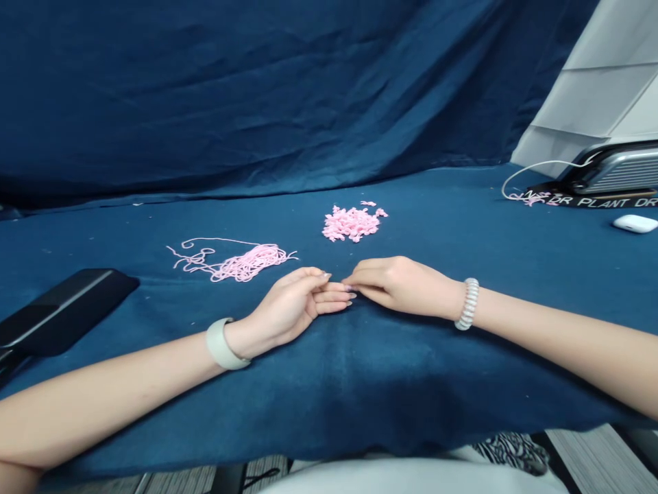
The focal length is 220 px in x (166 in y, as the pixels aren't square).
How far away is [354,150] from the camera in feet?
1.784

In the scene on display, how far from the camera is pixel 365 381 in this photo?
0.199m

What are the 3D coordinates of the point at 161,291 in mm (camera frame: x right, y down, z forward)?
(-248, 88, 353)

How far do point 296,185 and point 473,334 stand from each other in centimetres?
57.7

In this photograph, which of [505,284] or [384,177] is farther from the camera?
[384,177]

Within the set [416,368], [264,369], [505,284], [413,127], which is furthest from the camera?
[413,127]

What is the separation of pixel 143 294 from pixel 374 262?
0.352m

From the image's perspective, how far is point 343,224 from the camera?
1.351 feet

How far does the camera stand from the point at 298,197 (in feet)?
1.893

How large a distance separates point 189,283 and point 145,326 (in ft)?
0.283

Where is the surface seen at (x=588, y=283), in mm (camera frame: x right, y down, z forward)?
(340, 63, 249)

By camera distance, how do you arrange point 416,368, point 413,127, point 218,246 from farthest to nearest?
point 413,127, point 218,246, point 416,368

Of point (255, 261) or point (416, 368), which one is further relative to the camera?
point (255, 261)

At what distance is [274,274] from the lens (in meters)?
0.351

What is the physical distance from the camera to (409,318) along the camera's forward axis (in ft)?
0.803

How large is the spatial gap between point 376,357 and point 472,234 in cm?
30.0

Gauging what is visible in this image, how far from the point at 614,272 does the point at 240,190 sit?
0.780 metres

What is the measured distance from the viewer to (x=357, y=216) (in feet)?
1.396

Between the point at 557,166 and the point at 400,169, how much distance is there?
1.251 ft

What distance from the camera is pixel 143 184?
2.260 ft

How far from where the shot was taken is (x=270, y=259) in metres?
0.371

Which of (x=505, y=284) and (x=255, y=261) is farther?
(x=255, y=261)

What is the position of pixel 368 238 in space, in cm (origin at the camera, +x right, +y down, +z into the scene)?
(7.3, -2.1, 38.6)
